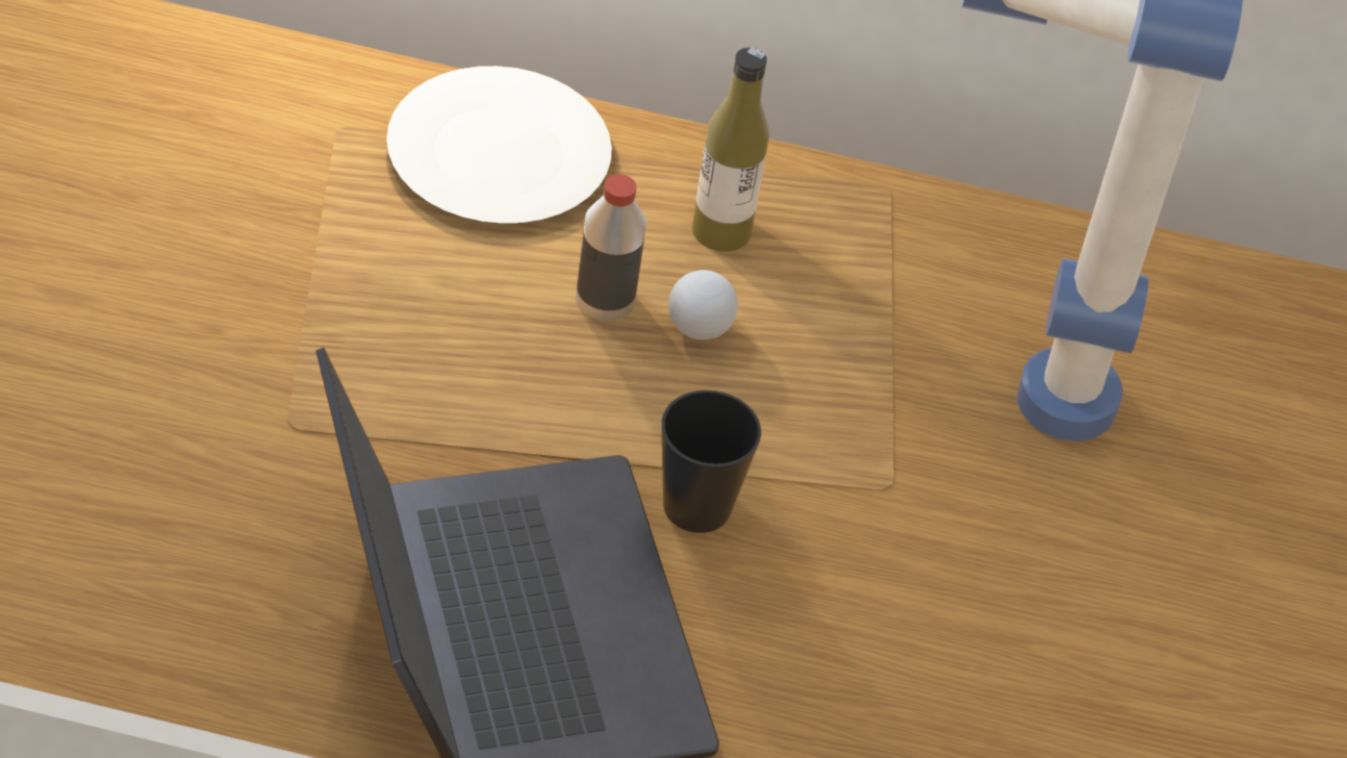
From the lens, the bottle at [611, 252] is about 2.88 m away.
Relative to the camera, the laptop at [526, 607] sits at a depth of 2.69 m.
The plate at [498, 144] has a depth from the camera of 3.09 m.
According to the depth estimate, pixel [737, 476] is 2.73 m from the camera.
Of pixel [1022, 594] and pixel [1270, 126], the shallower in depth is pixel [1022, 594].
